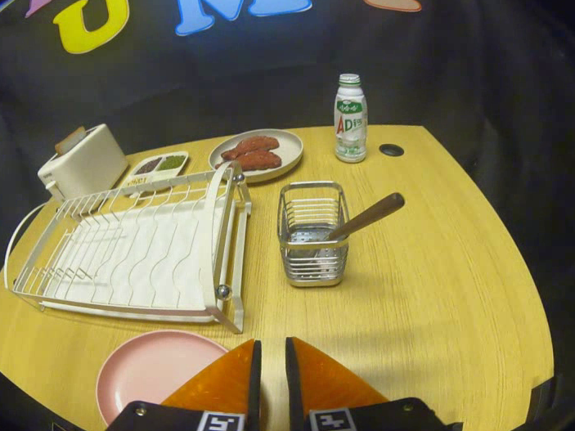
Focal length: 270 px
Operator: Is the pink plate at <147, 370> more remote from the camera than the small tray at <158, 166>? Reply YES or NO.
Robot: NO
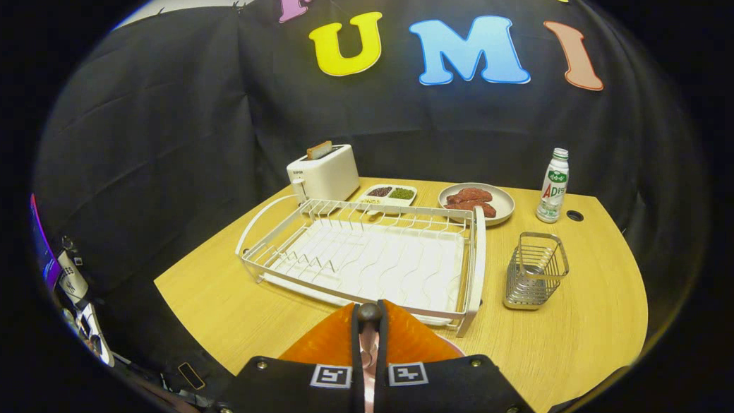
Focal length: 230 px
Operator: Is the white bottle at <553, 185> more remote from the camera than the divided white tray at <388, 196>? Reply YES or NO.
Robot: NO
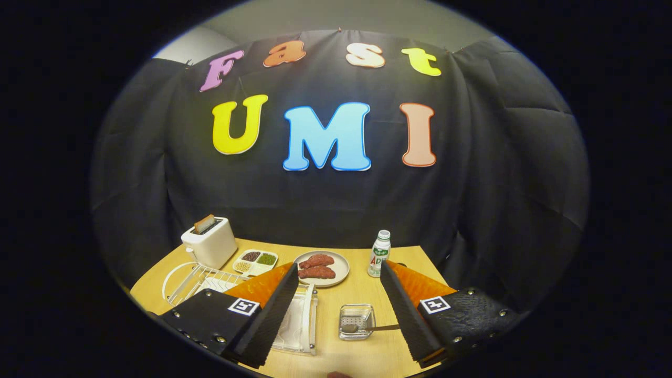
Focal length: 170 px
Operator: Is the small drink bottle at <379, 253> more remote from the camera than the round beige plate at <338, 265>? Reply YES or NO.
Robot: NO
